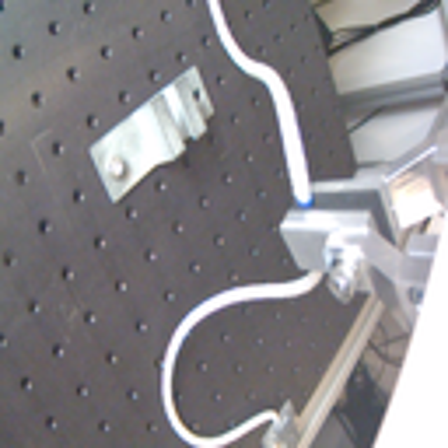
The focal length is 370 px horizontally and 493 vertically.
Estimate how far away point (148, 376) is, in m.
0.24
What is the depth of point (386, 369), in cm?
48.3
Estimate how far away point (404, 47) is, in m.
0.92
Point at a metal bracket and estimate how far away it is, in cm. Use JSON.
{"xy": [155, 134], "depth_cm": 22.0}
